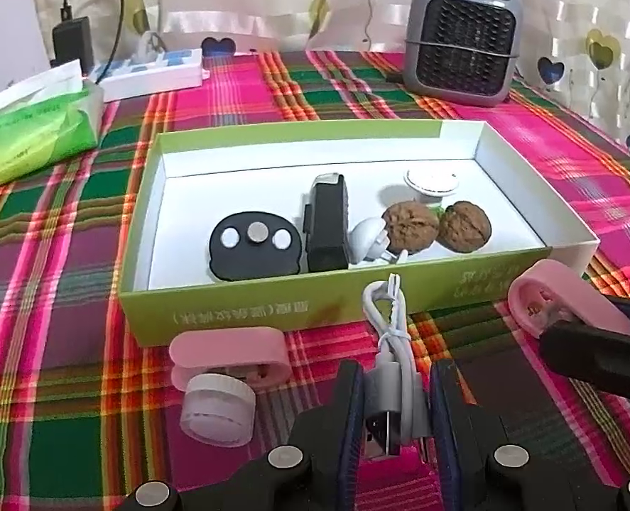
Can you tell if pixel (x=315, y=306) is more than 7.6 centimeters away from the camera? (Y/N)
Y
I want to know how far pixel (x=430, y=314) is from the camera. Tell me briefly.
Roughly 20.7 centimeters from the viewpoint.
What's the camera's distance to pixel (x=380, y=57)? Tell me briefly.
The depth is 54.2 centimeters.
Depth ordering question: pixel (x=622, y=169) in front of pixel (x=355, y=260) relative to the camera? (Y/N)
N
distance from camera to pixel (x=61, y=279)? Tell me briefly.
21.9 centimeters.
